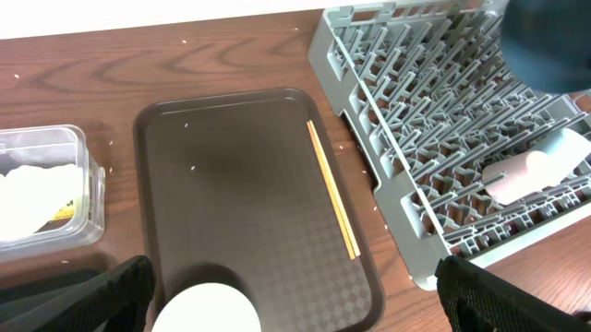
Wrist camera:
- Going 50 cm along the direction the fingers point: short of the black tray at 241,224 still?
A. Yes
B. No
- B
- For alignment with the black tray at 241,224, what lateral step should the arm take?
A. 8 cm left
B. 8 cm right
- A
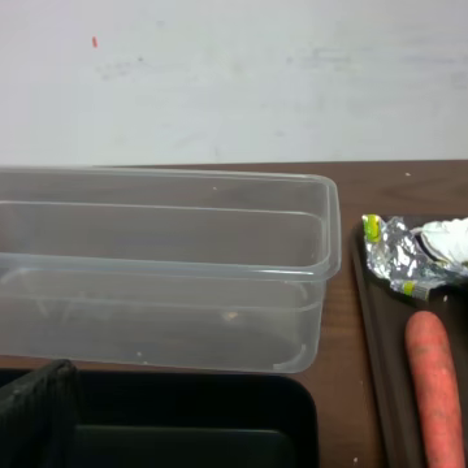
- Going 6.1 cm along the direction the fingers point: short of the carrot at 428,345 still?
A. Yes
B. No
- A
- For alignment with the carrot at 428,345, what lateral step should the arm take?
A. 10 cm right
B. 10 cm left
- A
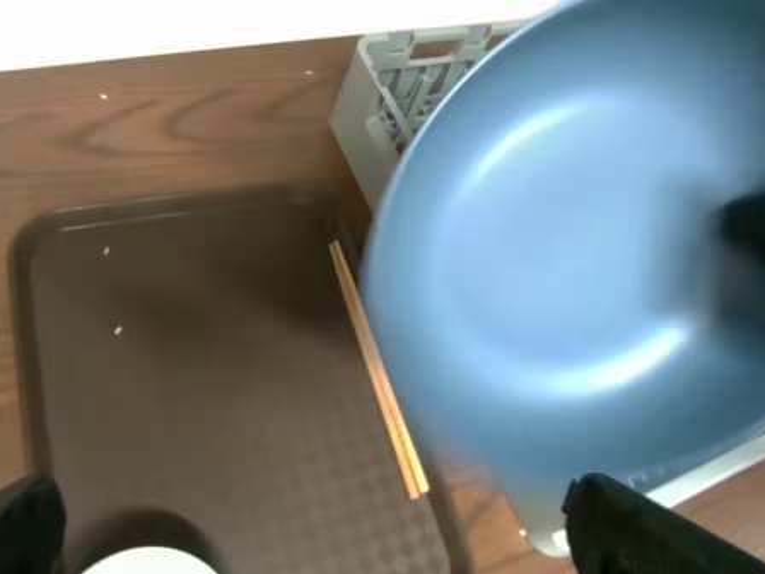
- Going 20 cm along the direction the fingers point: short of the black tray at 205,419 still?
A. No
B. Yes
- B
- For alignment with the black tray at 205,419, what lateral step should the arm take?
A. 9 cm right
B. 9 cm left
- B
